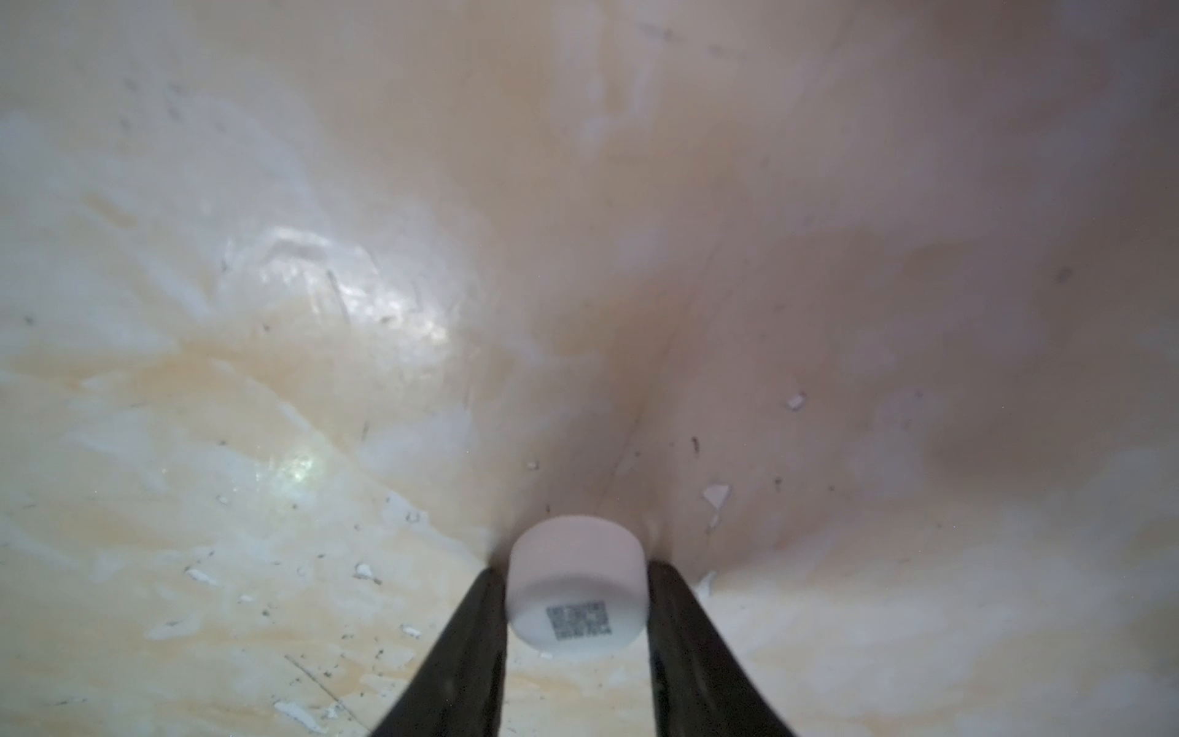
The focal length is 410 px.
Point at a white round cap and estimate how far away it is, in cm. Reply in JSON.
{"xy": [575, 602], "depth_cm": 8.0}
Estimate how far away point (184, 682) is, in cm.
11.9
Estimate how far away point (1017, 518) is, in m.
0.08
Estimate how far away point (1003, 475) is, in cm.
7.8
